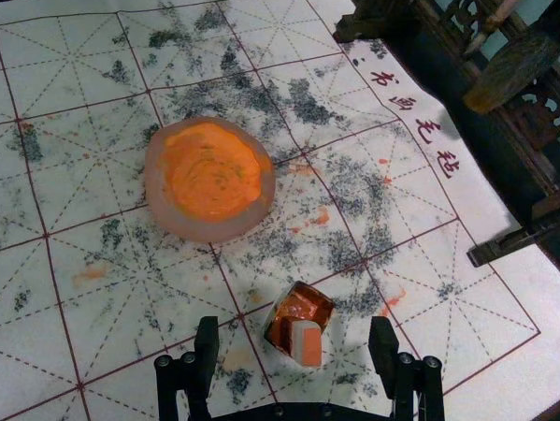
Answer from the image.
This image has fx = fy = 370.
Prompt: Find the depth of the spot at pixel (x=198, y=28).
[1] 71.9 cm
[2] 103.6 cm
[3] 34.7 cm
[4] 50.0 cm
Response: [3] 34.7 cm

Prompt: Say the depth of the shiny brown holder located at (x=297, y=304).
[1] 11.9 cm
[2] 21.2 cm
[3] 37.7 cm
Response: [2] 21.2 cm

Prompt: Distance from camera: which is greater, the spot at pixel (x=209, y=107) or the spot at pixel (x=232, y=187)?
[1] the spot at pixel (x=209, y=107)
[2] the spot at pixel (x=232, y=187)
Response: [1] the spot at pixel (x=209, y=107)

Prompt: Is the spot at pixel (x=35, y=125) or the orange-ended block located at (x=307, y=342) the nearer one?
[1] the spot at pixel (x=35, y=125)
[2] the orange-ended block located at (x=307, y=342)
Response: [2] the orange-ended block located at (x=307, y=342)

